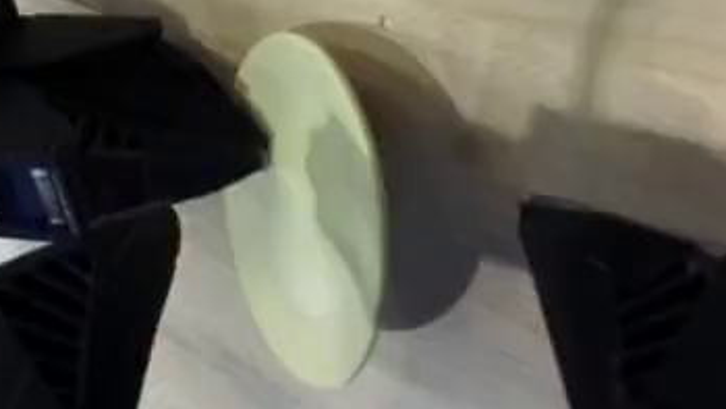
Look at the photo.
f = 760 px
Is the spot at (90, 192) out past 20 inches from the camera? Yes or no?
no
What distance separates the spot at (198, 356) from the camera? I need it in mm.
Depth: 368 millimetres.
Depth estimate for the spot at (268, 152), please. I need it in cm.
That's 26.5 centimetres.
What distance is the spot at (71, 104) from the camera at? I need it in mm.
Somewhere near 248 millimetres.
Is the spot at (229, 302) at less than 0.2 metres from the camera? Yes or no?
no
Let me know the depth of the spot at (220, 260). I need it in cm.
It's 32.8 centimetres away.
